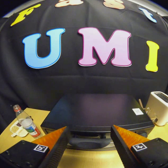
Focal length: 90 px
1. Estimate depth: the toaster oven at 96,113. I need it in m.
0.239 m
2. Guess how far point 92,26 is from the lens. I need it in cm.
45.5 cm
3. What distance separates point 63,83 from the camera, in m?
0.566 m
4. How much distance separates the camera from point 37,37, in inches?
18.3 in
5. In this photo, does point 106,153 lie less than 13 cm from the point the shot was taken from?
Nope
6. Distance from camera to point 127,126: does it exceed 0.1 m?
Yep
